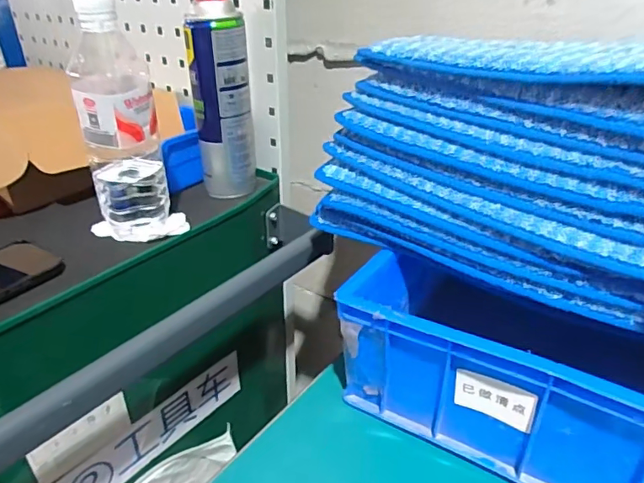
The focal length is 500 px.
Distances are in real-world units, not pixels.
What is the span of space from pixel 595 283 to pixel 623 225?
0.048m

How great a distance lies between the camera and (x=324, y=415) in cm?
44.8

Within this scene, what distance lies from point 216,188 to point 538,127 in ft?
1.171

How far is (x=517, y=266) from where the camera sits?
41.1 centimetres

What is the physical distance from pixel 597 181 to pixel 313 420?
0.969 ft

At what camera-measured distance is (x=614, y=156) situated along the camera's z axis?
0.365 meters

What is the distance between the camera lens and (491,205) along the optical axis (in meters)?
0.411

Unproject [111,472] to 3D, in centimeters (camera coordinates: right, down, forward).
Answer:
(-23.5, 25.7, 52.4)

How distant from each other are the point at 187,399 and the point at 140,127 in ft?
1.079

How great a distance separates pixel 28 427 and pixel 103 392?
68 mm

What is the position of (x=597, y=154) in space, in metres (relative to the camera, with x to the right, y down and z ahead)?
(0.191, -0.060, 0.370)

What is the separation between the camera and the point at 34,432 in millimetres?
353

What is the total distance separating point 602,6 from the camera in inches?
18.98

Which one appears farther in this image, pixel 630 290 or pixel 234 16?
pixel 234 16

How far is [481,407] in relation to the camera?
0.401 meters

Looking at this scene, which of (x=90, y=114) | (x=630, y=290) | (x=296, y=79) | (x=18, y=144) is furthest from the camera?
(x=296, y=79)

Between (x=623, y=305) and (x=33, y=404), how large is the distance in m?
0.444

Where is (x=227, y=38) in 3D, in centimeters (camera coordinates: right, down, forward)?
(-10.0, -21.0, 53.0)

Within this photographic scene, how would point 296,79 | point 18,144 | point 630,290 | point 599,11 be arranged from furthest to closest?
point 296,79 > point 18,144 > point 599,11 > point 630,290

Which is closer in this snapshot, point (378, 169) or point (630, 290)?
point (630, 290)

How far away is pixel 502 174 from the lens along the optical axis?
15.91 inches

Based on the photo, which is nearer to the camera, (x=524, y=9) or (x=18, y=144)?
(x=524, y=9)

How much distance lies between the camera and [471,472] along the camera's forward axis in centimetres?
40.5
